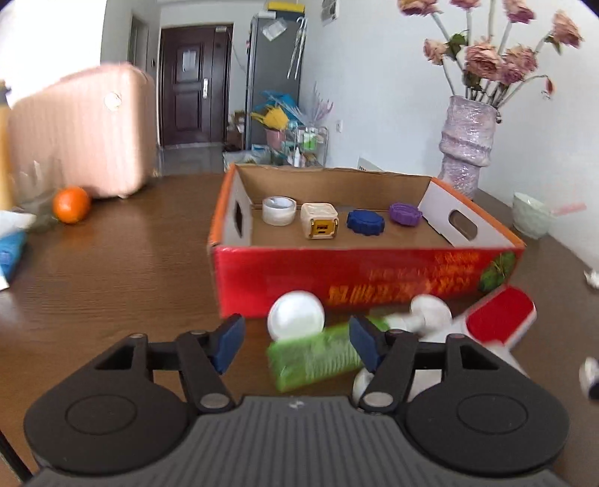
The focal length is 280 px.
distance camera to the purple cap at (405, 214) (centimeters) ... 38.9
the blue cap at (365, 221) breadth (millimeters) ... 53
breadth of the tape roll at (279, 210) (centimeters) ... 4.4
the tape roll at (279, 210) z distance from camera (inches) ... 14.0
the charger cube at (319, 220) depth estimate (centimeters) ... 33.3
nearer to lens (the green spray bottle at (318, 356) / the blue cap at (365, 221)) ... green spray bottle
